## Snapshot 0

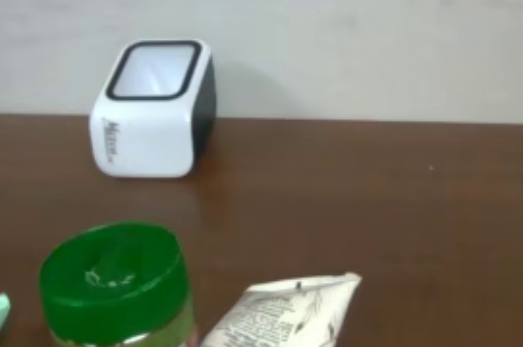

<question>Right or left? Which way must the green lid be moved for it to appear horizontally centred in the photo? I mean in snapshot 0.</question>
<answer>right</answer>
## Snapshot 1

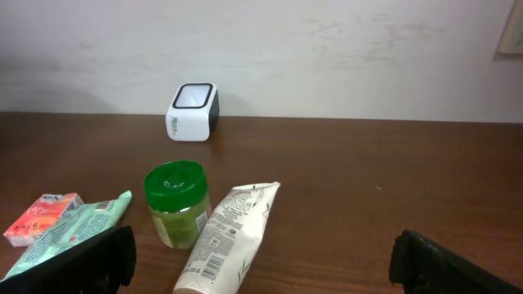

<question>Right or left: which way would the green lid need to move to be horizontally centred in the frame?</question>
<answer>right</answer>
